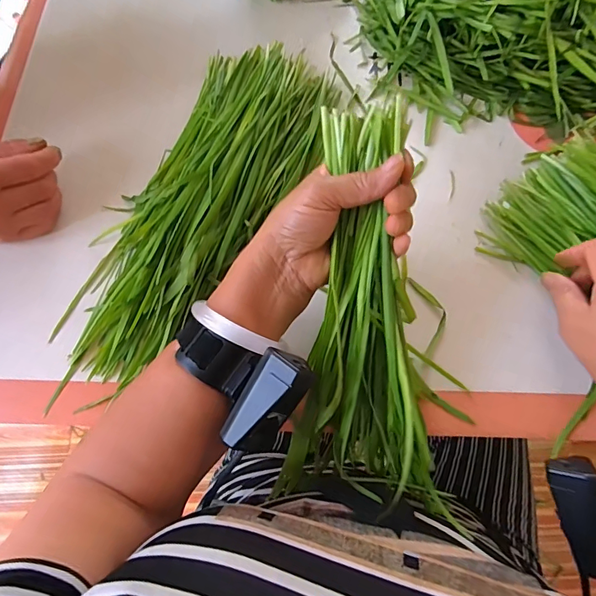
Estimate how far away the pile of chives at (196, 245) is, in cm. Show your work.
Edges: (282, 47), (44, 413)
Real span ≈ 38.9 cm
Apparent span = √((282 - 44)² + (413 - 47)²) = 437 px
Focal length ≈ 420 px
Depth = focal length × real span / apparent span = 420 × 38.9 / 437 = 37.4 cm
